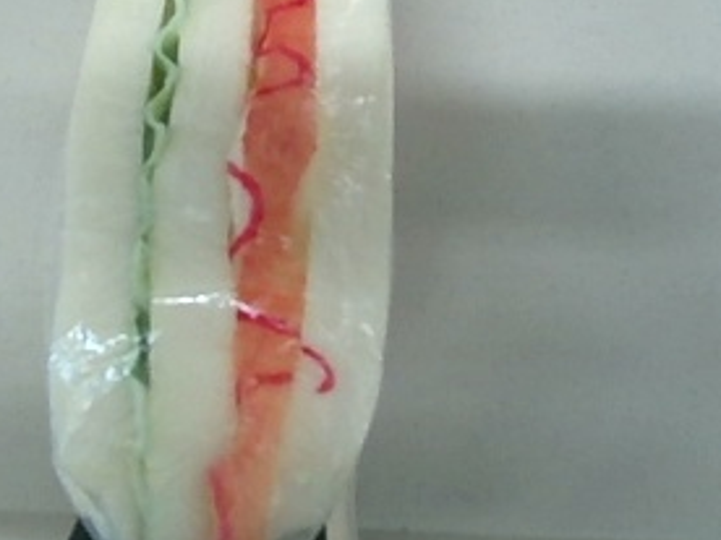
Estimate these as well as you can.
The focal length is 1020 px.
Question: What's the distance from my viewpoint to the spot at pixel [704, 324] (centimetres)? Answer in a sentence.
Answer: From where the picture was taken, the spot at pixel [704, 324] is about 25 cm away.

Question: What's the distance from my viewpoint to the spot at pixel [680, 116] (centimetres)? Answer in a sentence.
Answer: From where the picture was taken, the spot at pixel [680, 116] is about 24 cm away.

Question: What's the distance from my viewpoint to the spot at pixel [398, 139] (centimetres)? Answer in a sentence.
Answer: From where the picture was taken, the spot at pixel [398, 139] is about 23 cm away.

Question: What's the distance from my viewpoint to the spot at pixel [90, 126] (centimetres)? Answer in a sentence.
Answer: From where the picture was taken, the spot at pixel [90, 126] is about 13 cm away.

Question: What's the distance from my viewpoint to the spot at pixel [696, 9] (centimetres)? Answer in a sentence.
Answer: From where the picture was taken, the spot at pixel [696, 9] is about 23 cm away.

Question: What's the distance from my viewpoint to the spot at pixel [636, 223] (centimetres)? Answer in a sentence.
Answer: From where the picture was taken, the spot at pixel [636, 223] is about 24 cm away.

